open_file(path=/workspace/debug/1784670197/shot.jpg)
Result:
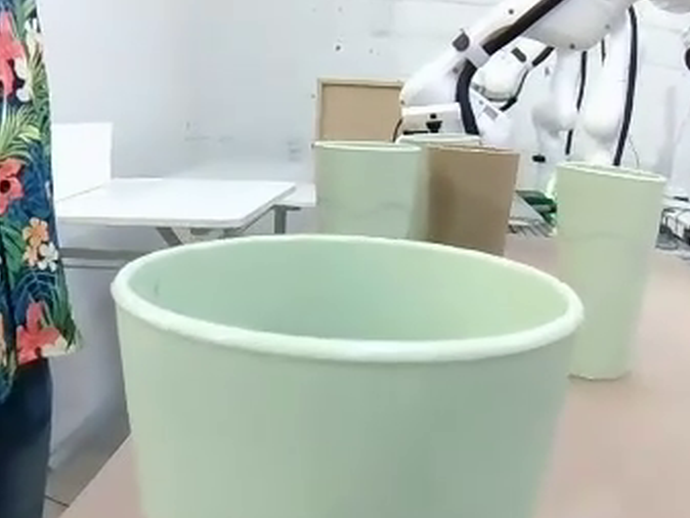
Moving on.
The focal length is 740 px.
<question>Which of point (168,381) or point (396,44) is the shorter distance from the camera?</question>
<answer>That would be point (168,381).</answer>
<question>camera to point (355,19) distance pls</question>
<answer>Looks like 143.9 in.</answer>
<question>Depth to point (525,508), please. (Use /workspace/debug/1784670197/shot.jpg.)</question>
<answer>About 4.5 in from the camera.</answer>
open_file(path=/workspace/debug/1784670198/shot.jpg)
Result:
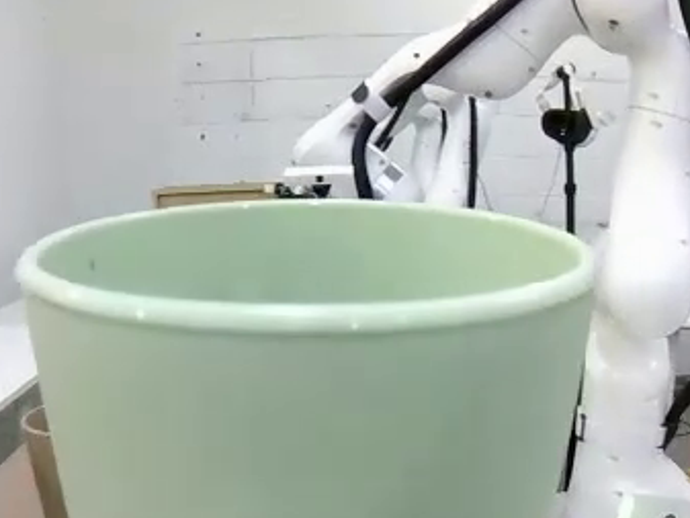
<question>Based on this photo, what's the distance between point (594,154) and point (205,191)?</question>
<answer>They're about 79.5 in apart.</answer>
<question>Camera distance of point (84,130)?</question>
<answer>It's about 138.1 in away.</answer>
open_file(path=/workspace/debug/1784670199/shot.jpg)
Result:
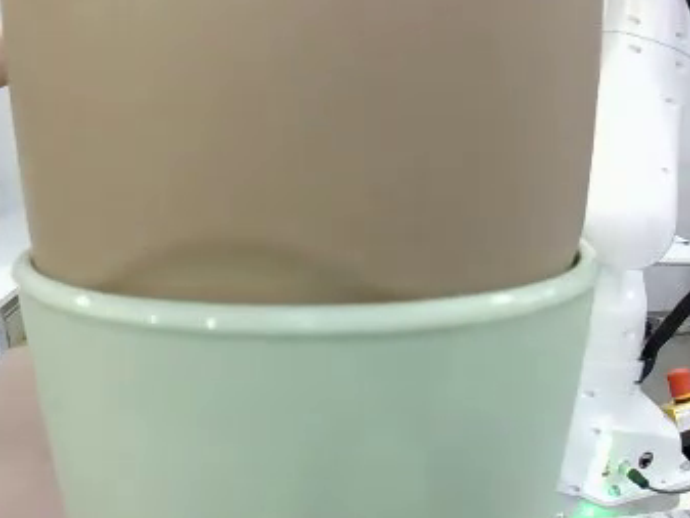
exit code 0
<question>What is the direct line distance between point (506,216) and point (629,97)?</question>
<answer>Somewhere around 28.5 in.</answer>
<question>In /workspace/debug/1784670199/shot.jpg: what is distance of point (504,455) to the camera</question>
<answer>Looks like 3.1 in.</answer>
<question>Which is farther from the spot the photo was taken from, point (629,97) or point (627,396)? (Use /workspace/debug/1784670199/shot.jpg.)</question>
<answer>Point (627,396) is the farther one.</answer>
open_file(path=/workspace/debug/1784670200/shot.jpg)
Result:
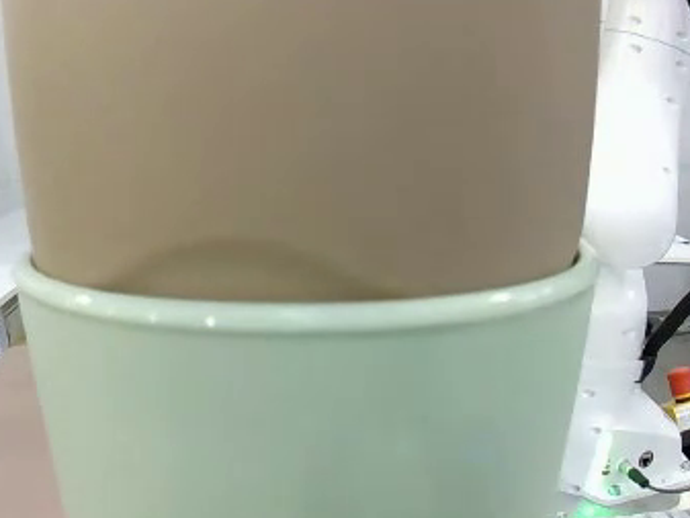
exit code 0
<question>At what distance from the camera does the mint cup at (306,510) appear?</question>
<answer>Its depth is about 2.9 in.</answer>
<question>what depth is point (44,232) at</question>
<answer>Depth: 3.1 in.</answer>
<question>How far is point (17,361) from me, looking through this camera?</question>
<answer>Approximately 36.1 in.</answer>
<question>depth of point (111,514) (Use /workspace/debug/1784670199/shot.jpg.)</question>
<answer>Approximately 3.1 in.</answer>
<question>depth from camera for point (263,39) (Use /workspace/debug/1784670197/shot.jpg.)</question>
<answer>144.9 in.</answer>
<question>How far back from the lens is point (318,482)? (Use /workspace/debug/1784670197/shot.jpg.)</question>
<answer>The depth is 3.7 in.</answer>
